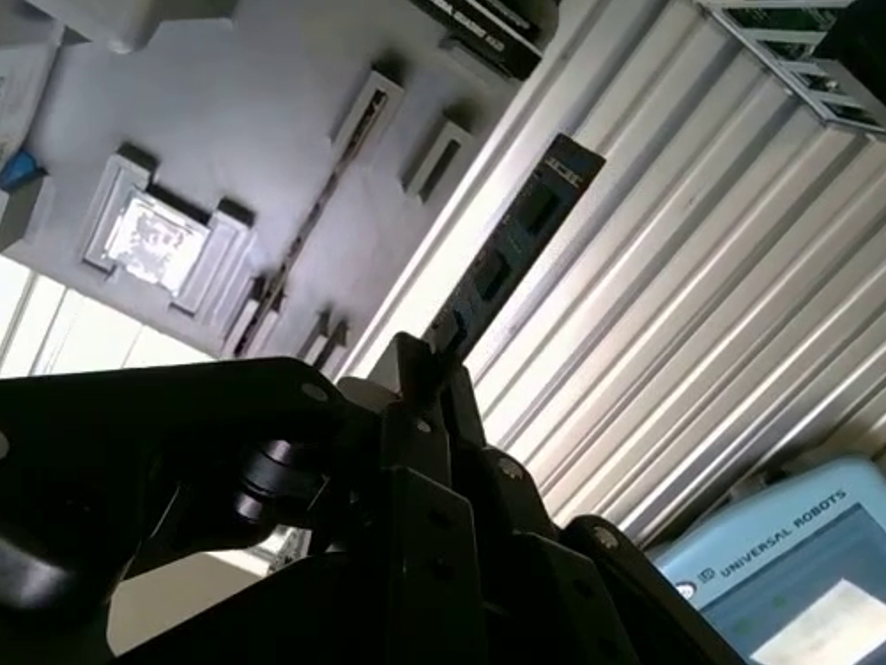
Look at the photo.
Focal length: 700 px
<question>What's your best estimate of how long the ram is in cm? Leave out the unit.</question>
<answer>4.9</answer>
